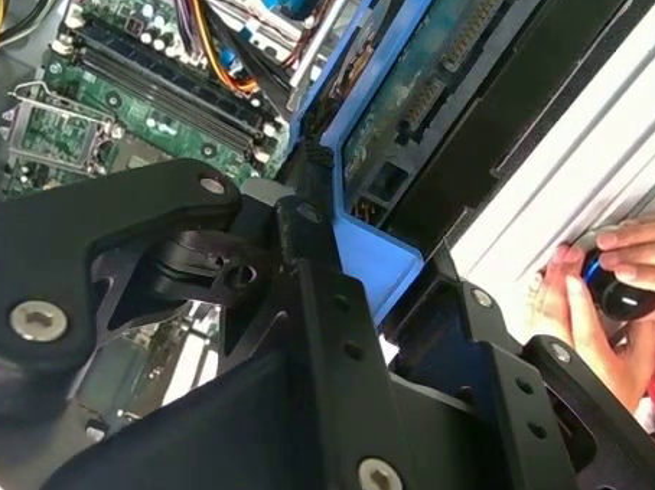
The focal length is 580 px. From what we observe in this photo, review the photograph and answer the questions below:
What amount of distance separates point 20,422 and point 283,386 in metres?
0.03

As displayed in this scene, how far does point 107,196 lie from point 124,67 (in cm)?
33.0

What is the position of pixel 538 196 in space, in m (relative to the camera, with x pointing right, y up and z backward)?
(0.167, 0.038, -0.452)

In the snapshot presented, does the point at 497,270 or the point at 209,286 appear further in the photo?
the point at 497,270

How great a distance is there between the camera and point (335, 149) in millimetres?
155

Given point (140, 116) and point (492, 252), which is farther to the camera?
point (492, 252)

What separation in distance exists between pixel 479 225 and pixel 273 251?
385 millimetres

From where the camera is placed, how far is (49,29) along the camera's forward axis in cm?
38.7

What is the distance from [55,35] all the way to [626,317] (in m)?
0.47

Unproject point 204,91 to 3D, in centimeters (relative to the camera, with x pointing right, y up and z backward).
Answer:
(-8.3, 10.4, -38.5)

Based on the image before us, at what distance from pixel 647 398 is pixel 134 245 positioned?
0.78 meters

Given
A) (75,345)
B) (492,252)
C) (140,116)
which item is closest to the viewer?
(75,345)

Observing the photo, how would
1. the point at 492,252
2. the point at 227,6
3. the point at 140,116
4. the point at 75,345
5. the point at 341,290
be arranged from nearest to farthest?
the point at 75,345
the point at 341,290
the point at 227,6
the point at 140,116
the point at 492,252

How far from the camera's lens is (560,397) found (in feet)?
0.36

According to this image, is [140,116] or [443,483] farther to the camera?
[140,116]

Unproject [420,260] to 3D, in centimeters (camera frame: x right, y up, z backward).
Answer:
(2.1, -0.3, -13.0)

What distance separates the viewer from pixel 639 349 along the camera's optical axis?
1.554ft

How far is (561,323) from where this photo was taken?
452mm

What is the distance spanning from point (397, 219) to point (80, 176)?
37.0 centimetres

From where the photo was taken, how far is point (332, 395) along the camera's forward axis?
70 millimetres

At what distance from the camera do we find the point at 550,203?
0.46 meters

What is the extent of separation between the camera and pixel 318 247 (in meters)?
0.11

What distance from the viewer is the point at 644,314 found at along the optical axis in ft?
1.46
